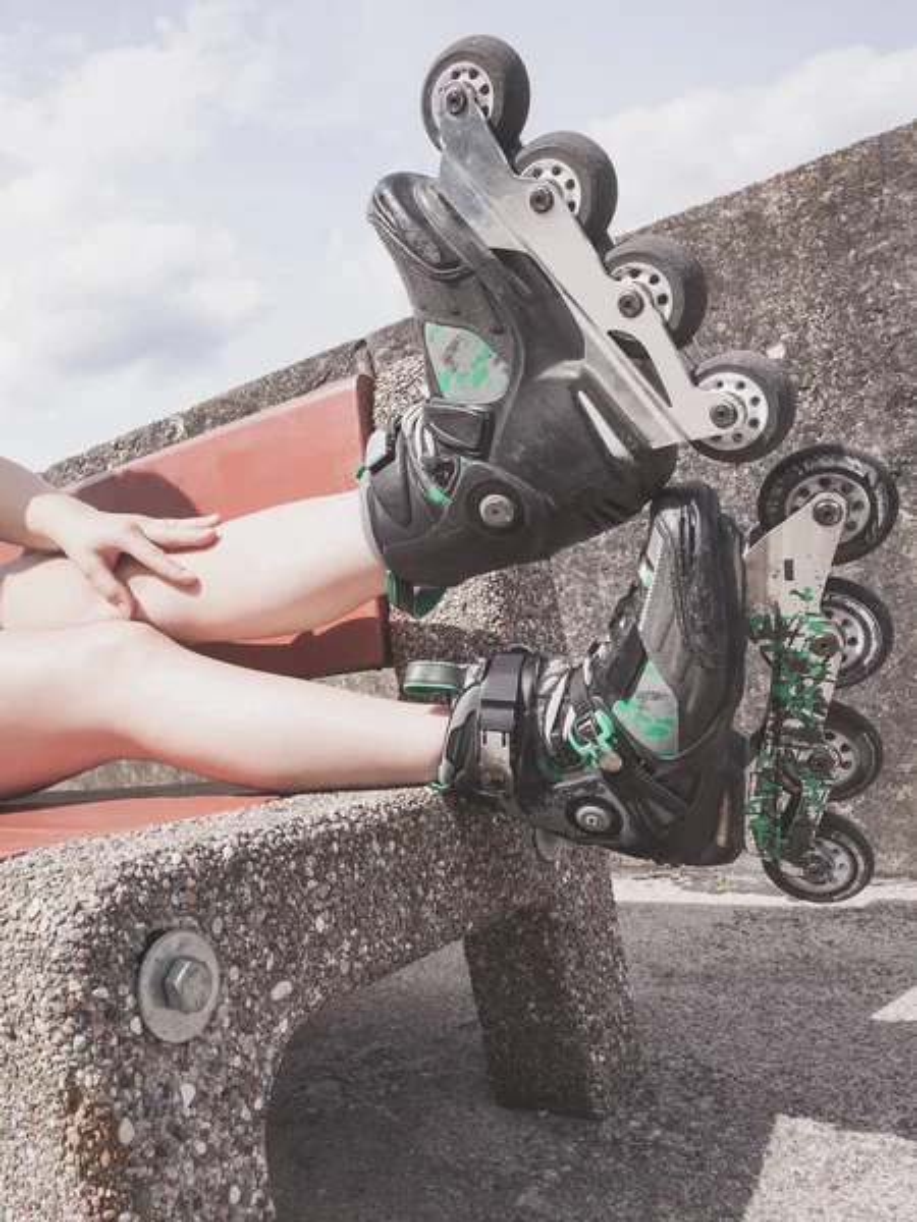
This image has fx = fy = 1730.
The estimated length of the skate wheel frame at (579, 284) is 0.3 metres.
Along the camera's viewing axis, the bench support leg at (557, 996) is 1.3 metres out.
